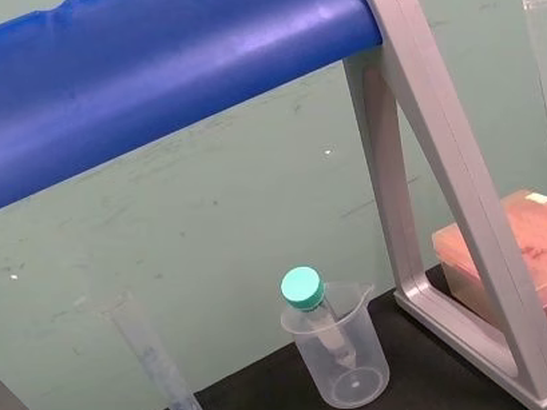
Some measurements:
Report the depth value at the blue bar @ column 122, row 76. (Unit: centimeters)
approx. 25.3 centimeters
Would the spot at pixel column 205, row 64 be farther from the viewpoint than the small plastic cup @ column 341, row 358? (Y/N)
N
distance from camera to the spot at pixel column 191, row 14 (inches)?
approx. 10.0 inches
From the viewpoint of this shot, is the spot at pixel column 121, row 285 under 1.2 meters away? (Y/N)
Y
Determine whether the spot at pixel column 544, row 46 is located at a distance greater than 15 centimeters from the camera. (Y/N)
Y
